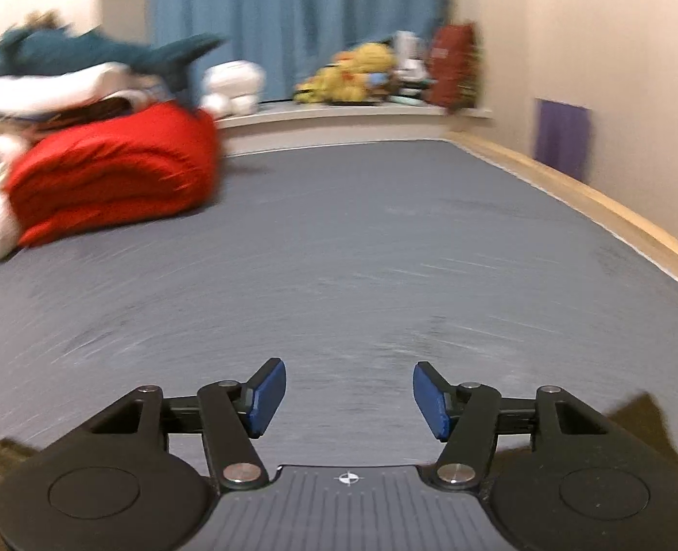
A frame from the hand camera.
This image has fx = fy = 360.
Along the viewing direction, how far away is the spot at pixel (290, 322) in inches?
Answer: ~17.2in.
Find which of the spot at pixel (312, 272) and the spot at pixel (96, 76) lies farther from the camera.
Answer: The spot at pixel (96, 76).
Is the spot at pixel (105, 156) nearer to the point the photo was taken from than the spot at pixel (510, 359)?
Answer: Nope.
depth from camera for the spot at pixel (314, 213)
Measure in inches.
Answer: ~28.9in.
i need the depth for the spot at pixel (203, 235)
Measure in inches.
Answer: ~26.5in.
